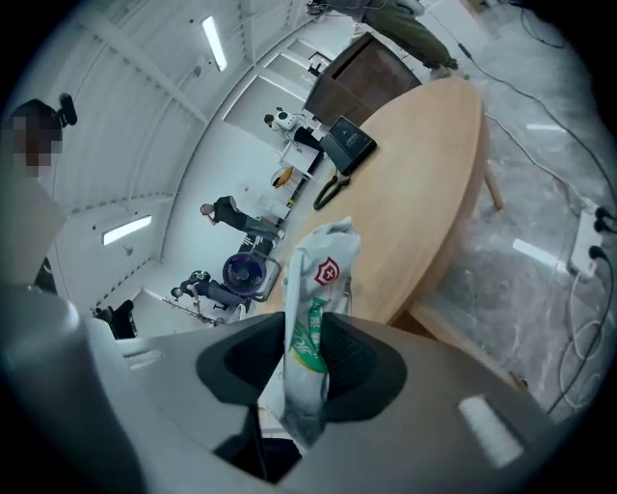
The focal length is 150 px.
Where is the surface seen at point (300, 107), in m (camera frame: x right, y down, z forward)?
(-0.164, -3.234, 2.744)

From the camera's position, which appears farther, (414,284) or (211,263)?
(211,263)

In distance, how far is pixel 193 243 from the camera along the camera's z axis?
319.3 centimetres

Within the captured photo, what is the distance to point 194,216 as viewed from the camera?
2994 millimetres

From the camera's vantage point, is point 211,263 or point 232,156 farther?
point 211,263

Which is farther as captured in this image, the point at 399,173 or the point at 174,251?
the point at 174,251

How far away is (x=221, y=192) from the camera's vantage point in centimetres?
297.3

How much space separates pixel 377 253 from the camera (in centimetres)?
19.0

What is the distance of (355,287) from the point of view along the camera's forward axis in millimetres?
199

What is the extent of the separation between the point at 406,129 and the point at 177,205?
4281 millimetres

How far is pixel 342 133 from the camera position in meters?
0.36

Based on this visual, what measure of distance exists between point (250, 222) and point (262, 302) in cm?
218.9

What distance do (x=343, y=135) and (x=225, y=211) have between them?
8.223ft

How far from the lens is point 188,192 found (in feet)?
9.10

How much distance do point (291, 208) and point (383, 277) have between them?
314.3cm

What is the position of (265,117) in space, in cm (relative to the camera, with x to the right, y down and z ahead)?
(-84.0, -253.4, 234.6)

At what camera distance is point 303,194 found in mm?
2849

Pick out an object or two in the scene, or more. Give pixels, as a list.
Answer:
- soft white wipes pack (318, 279)
